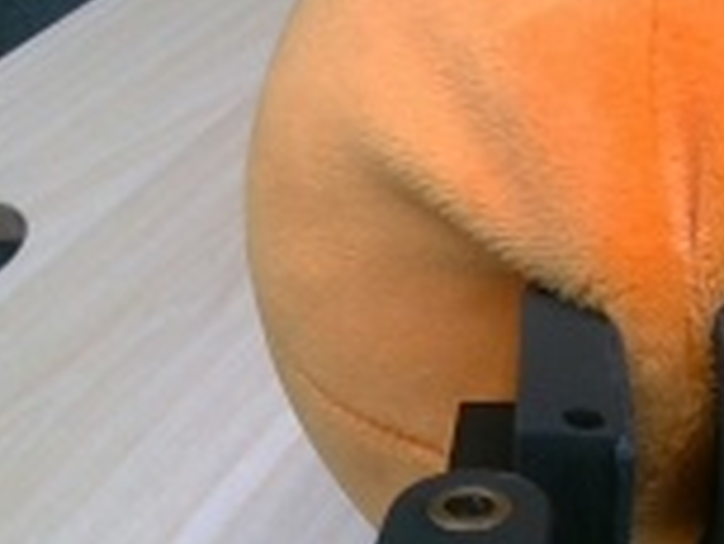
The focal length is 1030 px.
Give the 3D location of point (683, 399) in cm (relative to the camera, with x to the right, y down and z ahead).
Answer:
(3.0, 1.2, 9.2)

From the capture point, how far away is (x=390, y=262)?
4.28 inches

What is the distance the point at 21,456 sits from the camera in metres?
0.303

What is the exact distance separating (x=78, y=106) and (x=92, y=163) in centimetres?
4.3

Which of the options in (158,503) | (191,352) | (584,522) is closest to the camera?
(584,522)

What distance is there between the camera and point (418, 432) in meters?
0.118

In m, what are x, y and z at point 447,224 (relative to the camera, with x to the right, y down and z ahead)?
(0.009, -0.005, 0.101)

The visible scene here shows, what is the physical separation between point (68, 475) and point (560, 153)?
0.231m

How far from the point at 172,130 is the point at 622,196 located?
0.333 meters

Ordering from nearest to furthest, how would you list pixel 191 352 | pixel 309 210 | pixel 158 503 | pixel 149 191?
pixel 309 210 → pixel 158 503 → pixel 191 352 → pixel 149 191

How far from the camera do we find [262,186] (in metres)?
0.121

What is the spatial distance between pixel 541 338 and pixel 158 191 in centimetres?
30.7

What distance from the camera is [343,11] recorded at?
11.5cm

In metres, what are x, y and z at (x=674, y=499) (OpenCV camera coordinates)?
(0.029, 0.021, 0.093)

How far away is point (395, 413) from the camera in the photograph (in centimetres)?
11.9

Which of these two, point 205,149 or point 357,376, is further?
point 205,149

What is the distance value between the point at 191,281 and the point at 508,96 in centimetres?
25.6

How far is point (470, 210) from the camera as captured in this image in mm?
97

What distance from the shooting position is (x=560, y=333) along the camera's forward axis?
9.0cm

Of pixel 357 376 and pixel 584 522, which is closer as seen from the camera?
pixel 584 522

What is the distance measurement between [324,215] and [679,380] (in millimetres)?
41

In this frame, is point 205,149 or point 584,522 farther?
point 205,149

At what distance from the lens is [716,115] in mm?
93
